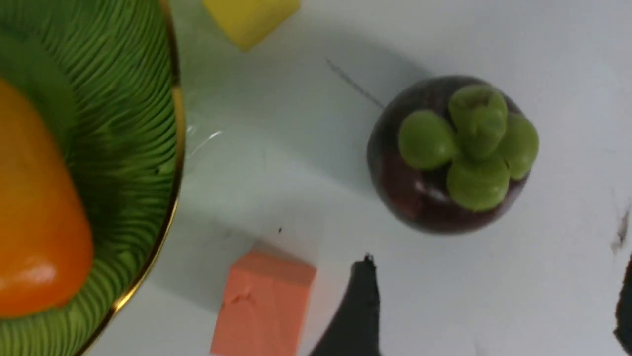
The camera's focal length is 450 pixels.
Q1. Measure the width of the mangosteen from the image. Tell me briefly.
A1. 6.2 centimeters

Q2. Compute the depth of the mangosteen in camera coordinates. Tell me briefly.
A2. Estimated at 15.9 centimeters.

